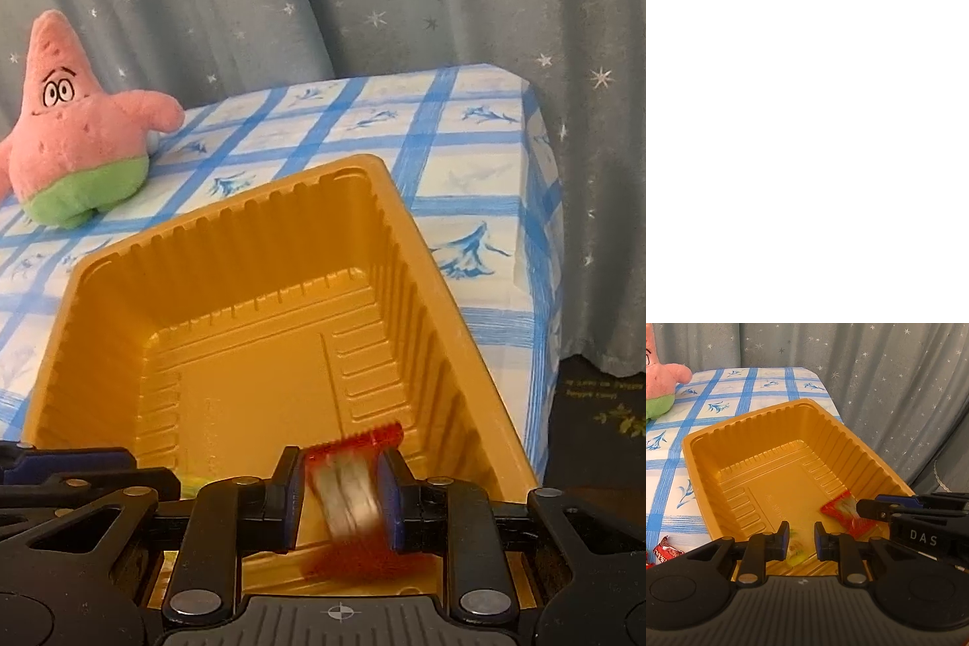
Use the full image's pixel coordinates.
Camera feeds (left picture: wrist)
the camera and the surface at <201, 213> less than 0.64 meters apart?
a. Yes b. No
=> a
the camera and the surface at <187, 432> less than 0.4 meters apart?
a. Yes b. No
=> a
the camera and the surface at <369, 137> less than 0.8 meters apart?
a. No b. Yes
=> b
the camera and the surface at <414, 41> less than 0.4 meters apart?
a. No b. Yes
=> a
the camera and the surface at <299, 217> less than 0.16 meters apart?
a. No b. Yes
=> a
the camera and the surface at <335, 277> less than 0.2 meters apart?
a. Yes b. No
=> b
